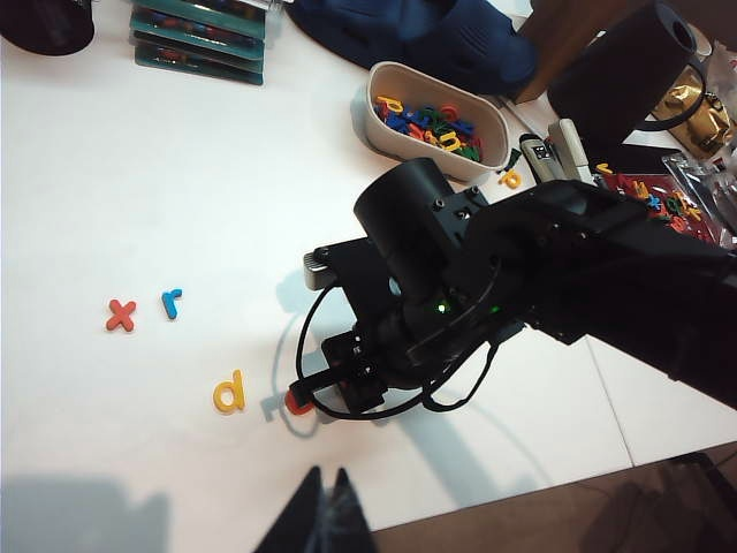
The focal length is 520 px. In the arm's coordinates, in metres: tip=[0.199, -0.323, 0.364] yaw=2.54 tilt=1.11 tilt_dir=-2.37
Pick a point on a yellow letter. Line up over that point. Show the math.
Yellow letter: at (229, 394)
Going straight down, the gripper lands: below the image
Gap right in the image ≈ 0.015 m
Gap up in the image ≈ 0.125 m
Image right, in the arm's axes = (cos(yaw), sin(yaw)) = (cos(2.54), sin(2.54)) = (-0.824, 0.566)
Image up, in the arm's axes = (-sin(yaw), cos(yaw)) = (-0.566, -0.824)
Move = gap right · image right + gap up · image up = 0.015 · (-0.824, 0.566) + 0.125 · (-0.566, -0.824) = (-0.083, -0.095) m
New position = tip + move = (0.199, -0.323) + (-0.083, -0.095) = (0.116, -0.418) m
Length of the move = √((-0.083)² + (-0.095)²) = 0.126 m
Already lined up (within 0.02 m)? 0.126 ≥ 0.02, so no
